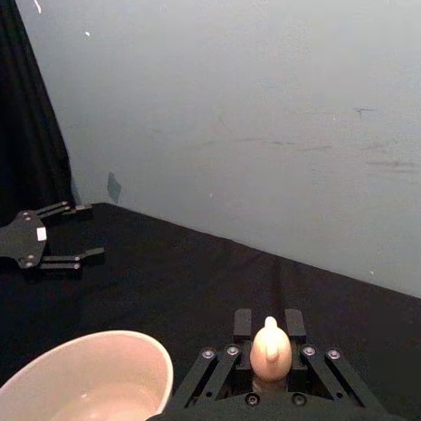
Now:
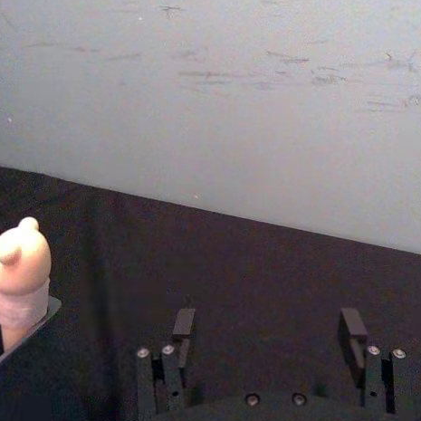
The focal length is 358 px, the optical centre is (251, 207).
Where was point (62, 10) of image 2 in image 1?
[267, 114]
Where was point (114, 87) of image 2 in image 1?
[303, 172]
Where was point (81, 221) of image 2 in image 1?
[270, 288]
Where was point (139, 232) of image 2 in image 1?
[322, 304]
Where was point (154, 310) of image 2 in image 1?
hidden
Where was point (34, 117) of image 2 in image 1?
[231, 194]
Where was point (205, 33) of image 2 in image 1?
[395, 129]
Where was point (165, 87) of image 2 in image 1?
[351, 174]
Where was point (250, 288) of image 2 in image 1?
out of view
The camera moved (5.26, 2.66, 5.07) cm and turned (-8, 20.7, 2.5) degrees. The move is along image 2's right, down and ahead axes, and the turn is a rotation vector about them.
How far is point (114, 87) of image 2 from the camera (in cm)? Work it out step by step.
In image 1: (303, 172)
Lens distortion: small
With the camera's turn undone = (303, 172) rotated by (8, -20.7, -2.5) degrees = (169, 120)
Disparity in x = 169 − 114 = 55 px
Pixels from centre = 169 − 251 = -82 px
Depth = (focal length × move right − pixels from centre × move ahead) / disparity = (358 × 5.26 − (-82) × 5.07) / 55 = (1883.08 − (-415.74)) / 55 = 2298.82 / 55 = 41.8 cm
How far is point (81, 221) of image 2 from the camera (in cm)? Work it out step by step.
In image 1: (270, 288)
Lens distortion: small
With the camera's turn undone = (270, 288) rotated by (8, -20.7, -2.5) degrees = (140, 241)
Disparity in x = 140 − 81 = 59 px
Pixels from centre = 140 − 251 = -111 px
Depth = (focal length × move right − pixels from centre × move ahead) / disparity = (358 × 5.26 − (-111) × 5.07) / 59 = (1883.08 − (-562.77)) / 59 = 2445.85 / 59 = 41.5 cm
